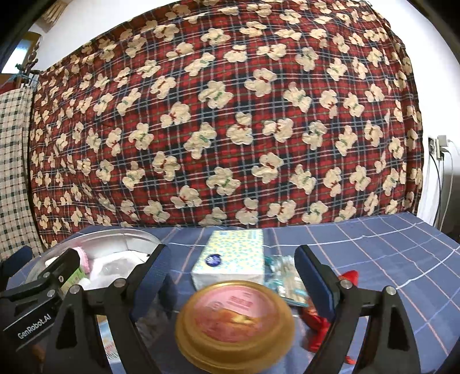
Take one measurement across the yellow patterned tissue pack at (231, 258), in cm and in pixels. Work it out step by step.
True span: about 9.3 cm
Opposite edges: (197, 261), (264, 257)
Span in the image = sqrt((264 - 197)^2 + (261 - 257)^2) = 67 px
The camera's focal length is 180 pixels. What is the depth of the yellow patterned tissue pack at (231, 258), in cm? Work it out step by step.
Distance from the camera = focal length * true span / span in the image = 180 * 9.3 / 67 = 25.0 cm
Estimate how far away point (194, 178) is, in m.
0.42
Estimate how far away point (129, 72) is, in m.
0.36
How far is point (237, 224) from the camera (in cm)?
46.5
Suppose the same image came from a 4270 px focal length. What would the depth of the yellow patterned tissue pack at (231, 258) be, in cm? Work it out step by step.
Distance from the camera = focal length * true span / span in the image = 4270 * 9.3 / 67 = 592.7 cm
